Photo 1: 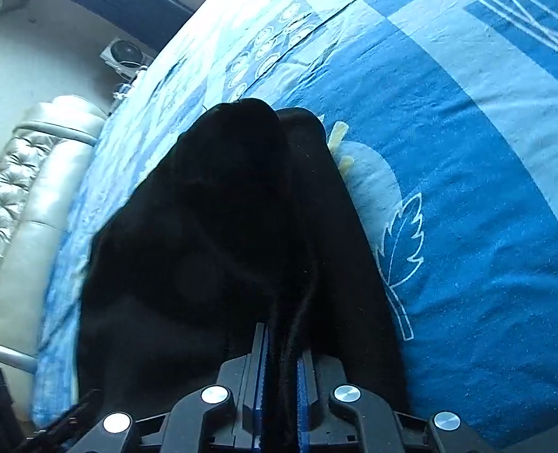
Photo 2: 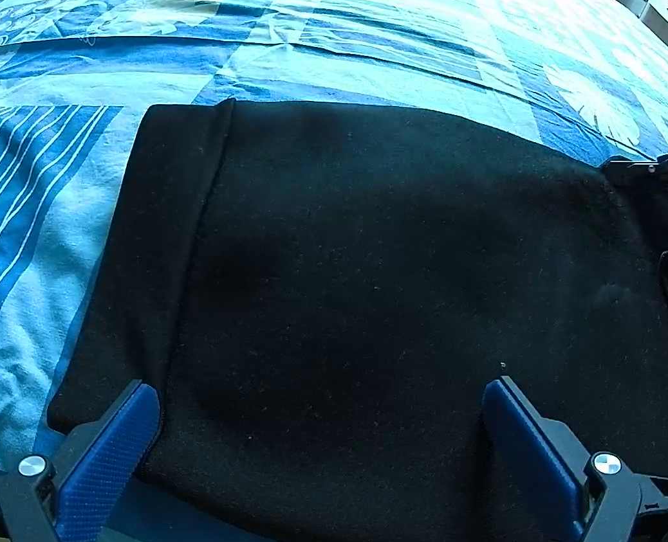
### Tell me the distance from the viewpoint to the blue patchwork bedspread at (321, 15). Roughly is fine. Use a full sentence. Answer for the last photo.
The estimated depth of the blue patchwork bedspread at (321, 15) from the camera is 29 centimeters.

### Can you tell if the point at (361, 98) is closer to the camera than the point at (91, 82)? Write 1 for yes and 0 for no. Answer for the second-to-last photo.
1

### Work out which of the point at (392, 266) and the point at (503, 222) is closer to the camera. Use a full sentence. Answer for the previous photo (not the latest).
Between the point at (392, 266) and the point at (503, 222), the one more in the foreground is the point at (503, 222).

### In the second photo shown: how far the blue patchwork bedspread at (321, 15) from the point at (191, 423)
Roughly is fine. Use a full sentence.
A string stretched from the blue patchwork bedspread at (321, 15) to the point at (191, 423) would measure 33 centimeters.

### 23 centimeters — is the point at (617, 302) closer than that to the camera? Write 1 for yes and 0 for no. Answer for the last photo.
1

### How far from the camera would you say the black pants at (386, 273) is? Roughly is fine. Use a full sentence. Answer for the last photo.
The camera is separated from the black pants at (386, 273) by 13 centimeters.

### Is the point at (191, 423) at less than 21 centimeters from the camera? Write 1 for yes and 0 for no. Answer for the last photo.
1

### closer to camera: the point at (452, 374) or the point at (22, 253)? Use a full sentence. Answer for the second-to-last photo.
Between the point at (22, 253) and the point at (452, 374), the nearer to the camera turns out to be the point at (452, 374).

